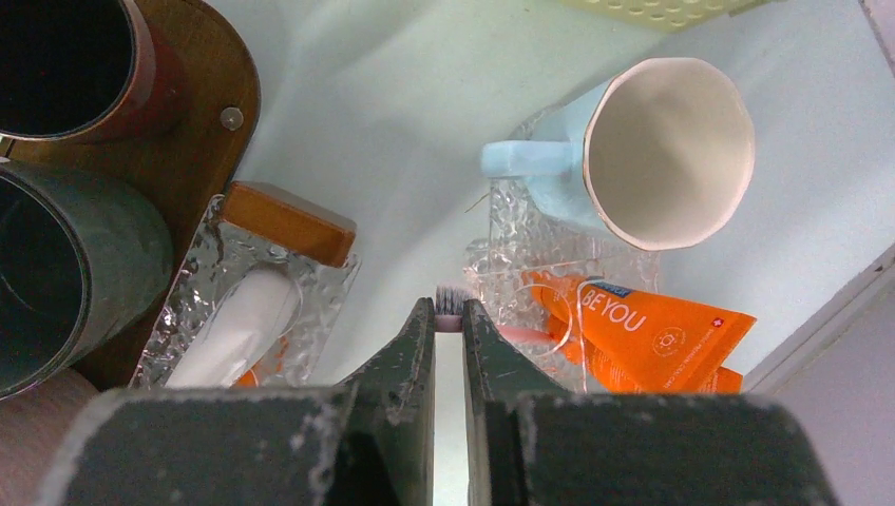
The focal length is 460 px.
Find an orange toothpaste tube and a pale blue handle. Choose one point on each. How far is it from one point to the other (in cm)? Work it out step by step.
Orange toothpaste tube: pixel (666, 337), depth ~ 20.1 cm
Pale blue handle: pixel (514, 158), depth ~ 19.2 cm
Difference across the image ~ 10.4 cm
Depth difference = 20.1 - 19.2 = 0.9 cm
Distance = sqrt(difference across the image**2 + depth difference**2) = sqrt(10.4**2 + 0.9**2) = 10.4 cm
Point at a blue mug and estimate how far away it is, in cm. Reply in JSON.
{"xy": [632, 166], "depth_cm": 25.6}
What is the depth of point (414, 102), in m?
0.281
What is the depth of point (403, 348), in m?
0.099
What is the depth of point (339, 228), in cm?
20.9
